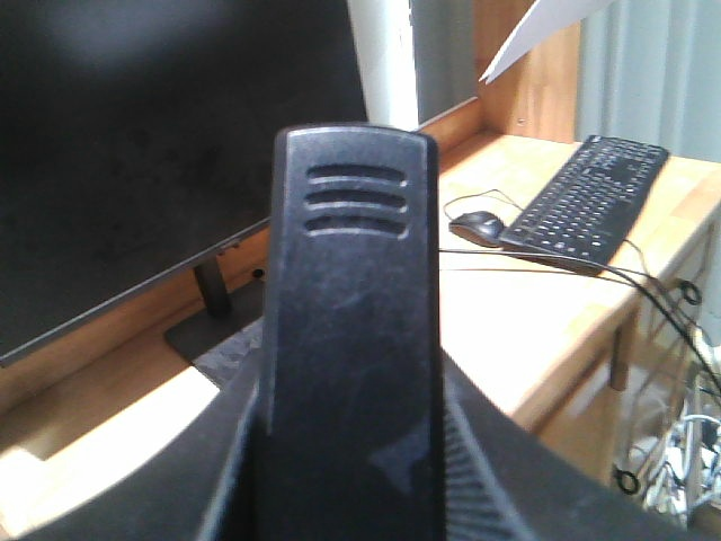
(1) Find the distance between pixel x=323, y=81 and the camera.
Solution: 26.9 inches
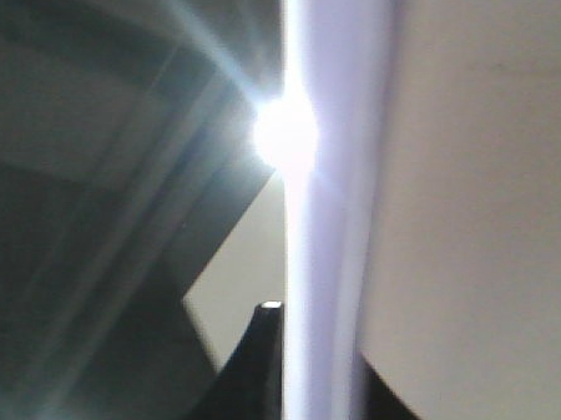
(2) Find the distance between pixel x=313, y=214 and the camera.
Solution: 3.8 inches
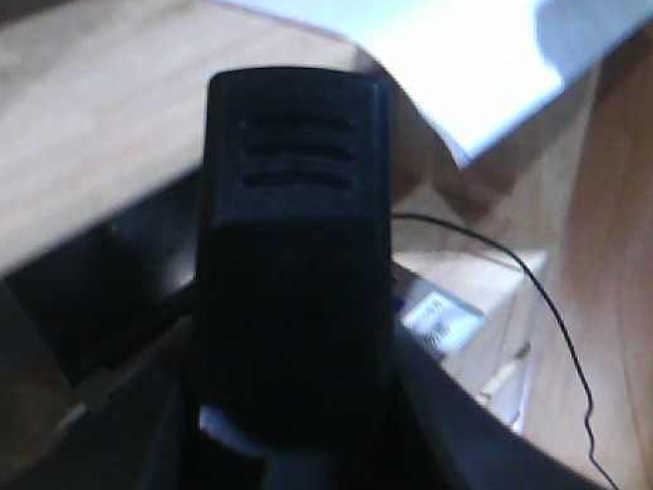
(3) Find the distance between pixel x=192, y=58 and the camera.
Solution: 12.1 inches
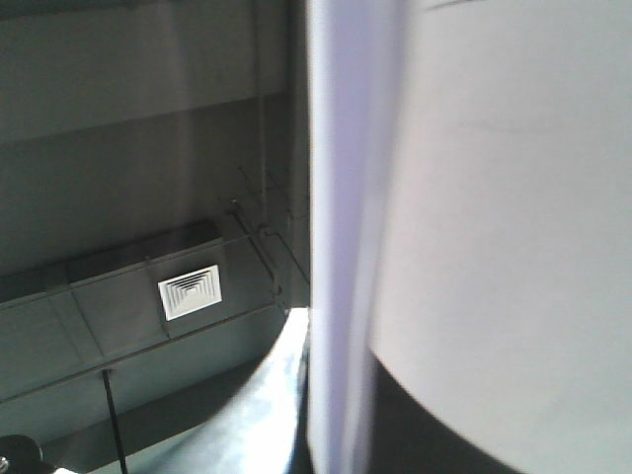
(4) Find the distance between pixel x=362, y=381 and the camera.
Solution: 3.3 inches
